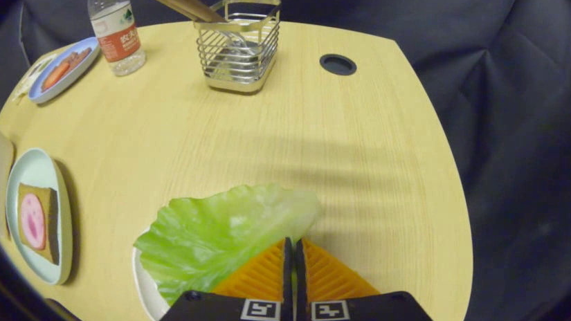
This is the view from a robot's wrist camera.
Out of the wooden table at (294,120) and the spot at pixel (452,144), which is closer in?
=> the wooden table at (294,120)
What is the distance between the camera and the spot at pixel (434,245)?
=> around 16.8 centimeters
